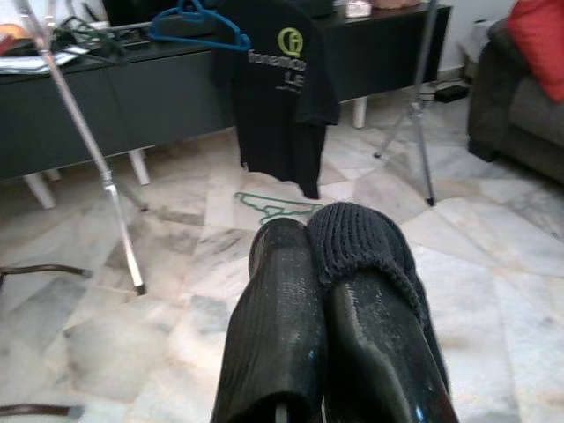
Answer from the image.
[request] depth of the surface at (7, 77)
Answer in mm.
[reply] 1099
[request] Estimate the camera's range to the surface at (114, 278). Answer in mm.
[reply] 1150
[request] What's the as-the-crow-flies distance from the surface at (114, 278) to the surface at (65, 324)? Answer in mm.
[reply] 188
[request] what depth is the surface at (308, 149) at
Answer in mm.
[reply] 1108
[request] Is the surface at (246, 56) out past 2000 millimetres from the camera? Reply YES or NO.
[reply] NO
[request] How far does the camera sit from the surface at (65, 324)? Answer in mm.
[reply] 1022
[request] How far is the surface at (197, 263) from where the picture was taken? Answer in mm.
[reply] 1182
